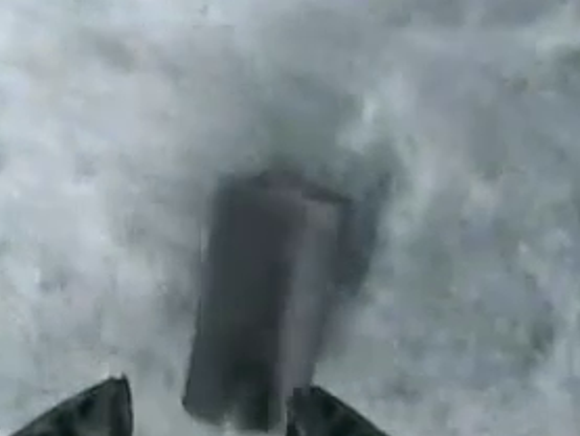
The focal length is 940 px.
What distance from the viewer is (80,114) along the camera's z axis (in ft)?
0.449

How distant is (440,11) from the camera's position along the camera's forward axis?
0.453 ft

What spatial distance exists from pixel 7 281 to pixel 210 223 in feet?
0.107

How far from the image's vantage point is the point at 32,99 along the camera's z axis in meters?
0.136

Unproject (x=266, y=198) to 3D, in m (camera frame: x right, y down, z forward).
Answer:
(-0.003, -0.003, 0.131)

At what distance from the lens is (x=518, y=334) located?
14.9 cm

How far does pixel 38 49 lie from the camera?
134 millimetres

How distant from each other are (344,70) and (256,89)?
0.013 meters

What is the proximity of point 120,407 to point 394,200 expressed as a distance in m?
0.052

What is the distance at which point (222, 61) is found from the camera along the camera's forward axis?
13.7 centimetres

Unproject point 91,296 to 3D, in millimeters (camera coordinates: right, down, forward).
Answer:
(-31, 12, 143)

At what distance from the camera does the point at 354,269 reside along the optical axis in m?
0.145

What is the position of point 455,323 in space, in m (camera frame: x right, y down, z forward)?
(0.026, 0.016, 0.148)

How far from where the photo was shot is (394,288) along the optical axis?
146 mm

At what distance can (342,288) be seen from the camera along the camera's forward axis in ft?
0.478

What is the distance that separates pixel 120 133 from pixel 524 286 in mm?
66

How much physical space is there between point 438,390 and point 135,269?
0.170 feet
